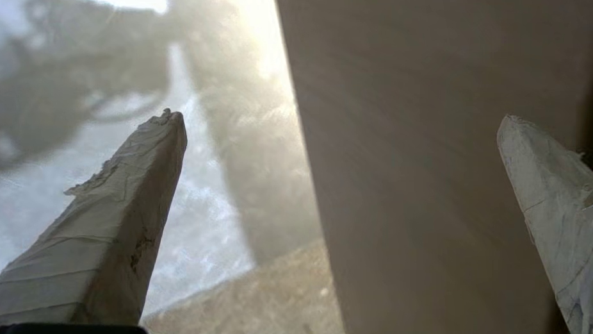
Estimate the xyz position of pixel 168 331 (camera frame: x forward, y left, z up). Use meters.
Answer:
(0.649, 0.197, -0.253)

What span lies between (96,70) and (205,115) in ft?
0.465

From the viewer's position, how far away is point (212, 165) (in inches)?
23.54

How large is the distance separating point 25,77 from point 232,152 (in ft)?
0.865

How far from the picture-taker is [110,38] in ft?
1.585

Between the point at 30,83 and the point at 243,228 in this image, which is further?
the point at 243,228

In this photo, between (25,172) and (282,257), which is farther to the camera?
(282,257)

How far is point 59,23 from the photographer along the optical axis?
0.458 meters

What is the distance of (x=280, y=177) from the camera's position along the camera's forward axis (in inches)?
25.56

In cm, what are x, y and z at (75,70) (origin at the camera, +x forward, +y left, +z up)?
(48.3, 25.8, 11.3)

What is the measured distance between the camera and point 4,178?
503 millimetres

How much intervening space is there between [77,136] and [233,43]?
225 mm

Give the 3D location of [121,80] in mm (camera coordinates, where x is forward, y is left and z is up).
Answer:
(506, 214, 106)

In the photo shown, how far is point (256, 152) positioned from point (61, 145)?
0.824 ft

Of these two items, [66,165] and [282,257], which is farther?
[282,257]

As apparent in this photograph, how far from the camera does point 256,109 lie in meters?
0.589

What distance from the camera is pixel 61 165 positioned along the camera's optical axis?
1.707ft

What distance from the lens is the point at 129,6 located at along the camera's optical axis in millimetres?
476

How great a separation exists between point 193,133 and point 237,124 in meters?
0.063

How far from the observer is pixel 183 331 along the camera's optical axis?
0.645 meters

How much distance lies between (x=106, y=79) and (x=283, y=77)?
0.228m
